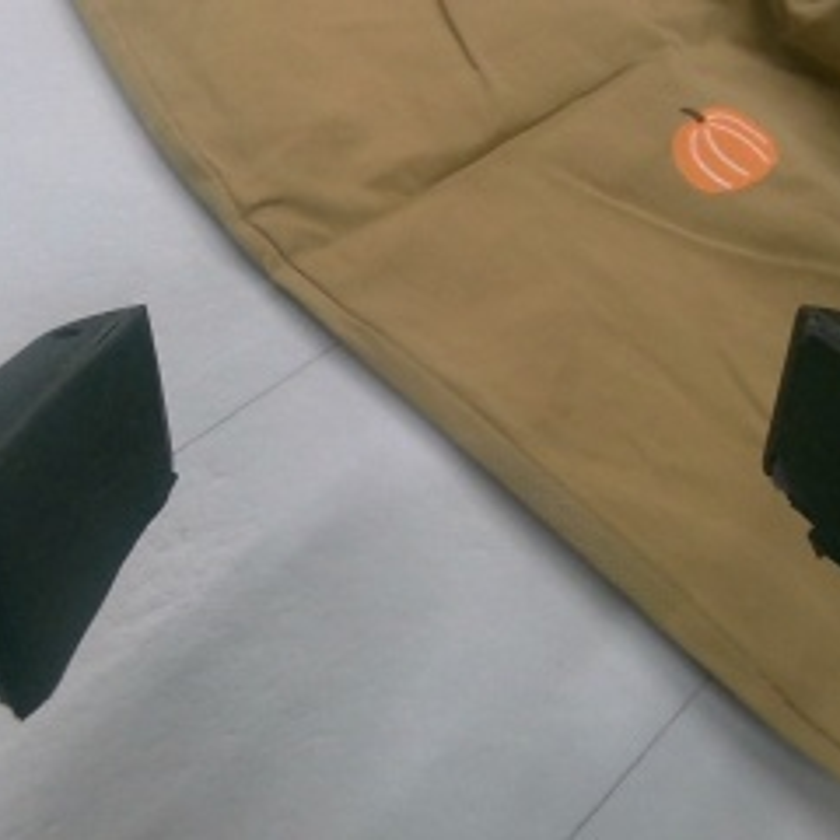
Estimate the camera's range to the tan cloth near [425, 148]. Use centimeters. Roughly 17.0 cm
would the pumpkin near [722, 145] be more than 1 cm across Yes
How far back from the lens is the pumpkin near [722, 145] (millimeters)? Roughly 175 mm
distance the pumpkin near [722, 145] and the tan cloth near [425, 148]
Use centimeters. Roughly 6.9 cm
